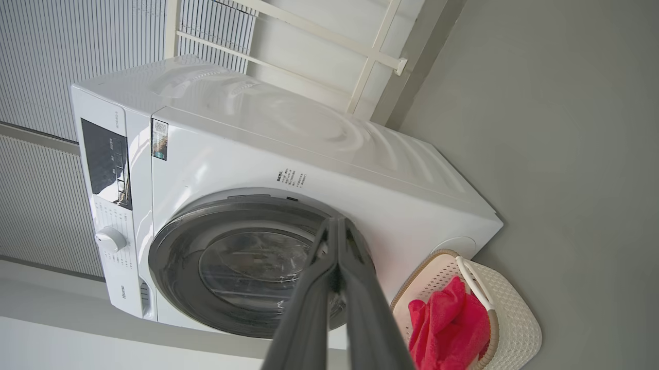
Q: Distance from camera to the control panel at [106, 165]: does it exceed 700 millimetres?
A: Nope
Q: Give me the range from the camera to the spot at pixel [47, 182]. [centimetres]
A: 155.6 centimetres
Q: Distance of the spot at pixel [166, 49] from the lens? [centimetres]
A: 111.9 centimetres
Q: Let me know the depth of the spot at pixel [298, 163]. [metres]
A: 0.434 metres
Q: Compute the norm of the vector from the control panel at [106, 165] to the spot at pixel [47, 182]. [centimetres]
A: 181.8 centimetres
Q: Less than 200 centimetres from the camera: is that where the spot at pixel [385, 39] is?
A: Yep
